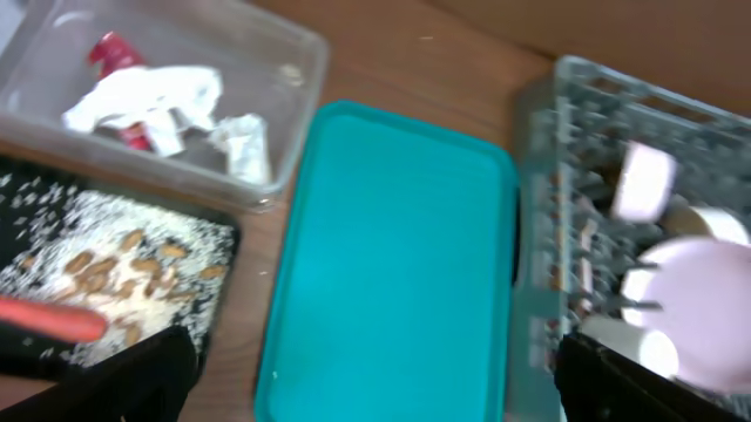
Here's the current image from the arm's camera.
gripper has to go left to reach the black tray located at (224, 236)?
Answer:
yes
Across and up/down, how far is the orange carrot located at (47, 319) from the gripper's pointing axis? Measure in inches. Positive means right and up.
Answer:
[-12.1, -6.8]
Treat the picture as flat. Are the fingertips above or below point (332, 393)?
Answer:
above
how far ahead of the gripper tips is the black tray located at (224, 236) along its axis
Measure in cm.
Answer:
30.7
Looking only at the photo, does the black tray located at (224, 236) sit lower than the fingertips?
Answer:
no
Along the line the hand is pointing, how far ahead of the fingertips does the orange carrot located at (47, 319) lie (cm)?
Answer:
20.0
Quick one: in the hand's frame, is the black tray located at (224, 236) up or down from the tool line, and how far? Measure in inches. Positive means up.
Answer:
-5.7
